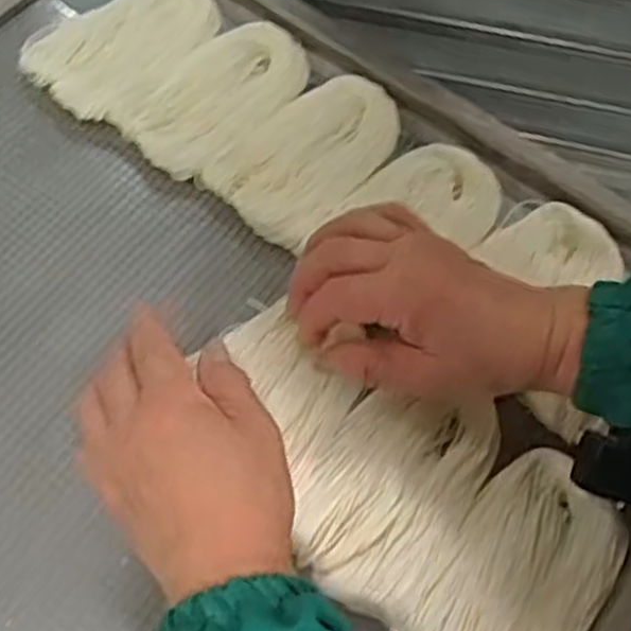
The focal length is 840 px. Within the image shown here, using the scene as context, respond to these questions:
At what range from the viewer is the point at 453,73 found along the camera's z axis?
1056mm

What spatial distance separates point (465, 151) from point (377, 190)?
7.7cm

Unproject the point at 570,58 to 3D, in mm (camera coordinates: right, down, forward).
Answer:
(313, -316, 1020)

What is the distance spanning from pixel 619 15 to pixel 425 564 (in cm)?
75.2

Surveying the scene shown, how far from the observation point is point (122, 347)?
0.43 meters

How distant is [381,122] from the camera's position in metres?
0.59

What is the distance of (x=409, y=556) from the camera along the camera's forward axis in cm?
45.5

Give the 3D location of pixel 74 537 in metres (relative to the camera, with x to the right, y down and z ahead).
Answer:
(-0.129, 0.118, 0.463)

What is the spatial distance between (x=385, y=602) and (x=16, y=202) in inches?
13.20

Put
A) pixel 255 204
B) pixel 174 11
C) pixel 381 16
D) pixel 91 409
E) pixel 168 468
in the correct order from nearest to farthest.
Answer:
1. pixel 168 468
2. pixel 91 409
3. pixel 255 204
4. pixel 174 11
5. pixel 381 16

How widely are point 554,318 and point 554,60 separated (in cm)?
70.4

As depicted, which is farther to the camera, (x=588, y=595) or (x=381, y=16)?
(x=381, y=16)

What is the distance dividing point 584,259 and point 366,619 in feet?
0.87

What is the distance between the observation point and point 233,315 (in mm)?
521

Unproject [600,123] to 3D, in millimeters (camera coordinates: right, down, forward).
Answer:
(376, -253, 1099)

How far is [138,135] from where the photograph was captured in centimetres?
55.4

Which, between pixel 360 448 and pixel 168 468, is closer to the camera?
pixel 168 468

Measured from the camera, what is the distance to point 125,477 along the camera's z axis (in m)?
0.39

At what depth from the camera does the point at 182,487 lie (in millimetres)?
378

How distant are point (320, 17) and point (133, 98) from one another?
504mm

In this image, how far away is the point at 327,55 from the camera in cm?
60.7

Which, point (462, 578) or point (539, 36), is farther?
point (539, 36)

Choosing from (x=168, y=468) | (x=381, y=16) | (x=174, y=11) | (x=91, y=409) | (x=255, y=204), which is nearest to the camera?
(x=168, y=468)
